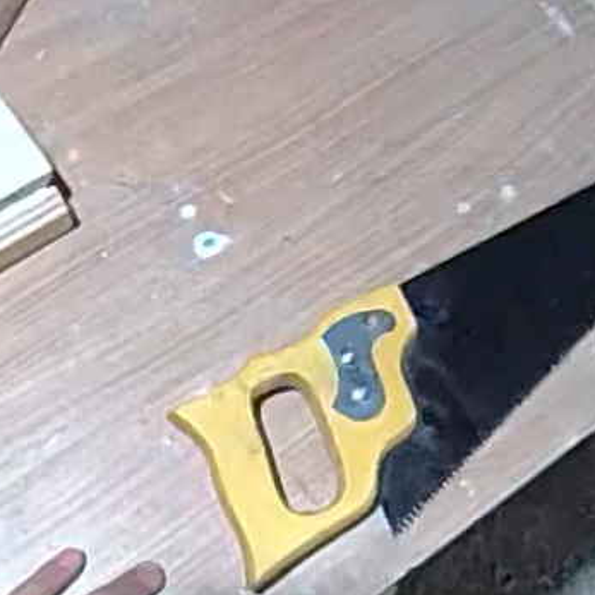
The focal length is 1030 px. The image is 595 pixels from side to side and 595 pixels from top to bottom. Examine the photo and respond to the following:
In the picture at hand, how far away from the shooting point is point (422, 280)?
56.0 centimetres

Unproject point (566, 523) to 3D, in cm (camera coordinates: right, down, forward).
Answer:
(32.3, 27.2, 125.3)

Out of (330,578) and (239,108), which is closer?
(330,578)

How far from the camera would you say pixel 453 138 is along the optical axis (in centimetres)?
61.6

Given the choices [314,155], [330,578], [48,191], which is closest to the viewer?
[330,578]

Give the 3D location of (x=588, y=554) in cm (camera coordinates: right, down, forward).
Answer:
(34.8, 30.7, 124.4)

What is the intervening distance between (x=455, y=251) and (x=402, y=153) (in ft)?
0.24

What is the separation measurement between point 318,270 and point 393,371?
0.08m

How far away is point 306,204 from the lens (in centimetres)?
58.9

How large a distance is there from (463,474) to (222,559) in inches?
5.04

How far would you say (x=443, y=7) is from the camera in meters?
0.66

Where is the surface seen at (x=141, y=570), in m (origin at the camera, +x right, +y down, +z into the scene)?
(-0.073, 0.128, 0.486)

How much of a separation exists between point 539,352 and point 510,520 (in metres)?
0.74

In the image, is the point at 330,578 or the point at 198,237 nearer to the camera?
the point at 330,578

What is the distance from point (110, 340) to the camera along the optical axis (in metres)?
0.54

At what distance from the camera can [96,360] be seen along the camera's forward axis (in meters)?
0.53

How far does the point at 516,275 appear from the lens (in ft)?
1.88

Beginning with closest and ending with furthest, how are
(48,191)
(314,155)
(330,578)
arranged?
1. (330,578)
2. (48,191)
3. (314,155)

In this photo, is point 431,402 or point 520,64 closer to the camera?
point 431,402

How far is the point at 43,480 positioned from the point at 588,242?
0.32 meters

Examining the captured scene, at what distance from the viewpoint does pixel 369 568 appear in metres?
0.49

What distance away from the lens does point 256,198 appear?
1.940ft

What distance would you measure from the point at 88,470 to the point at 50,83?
0.23 meters
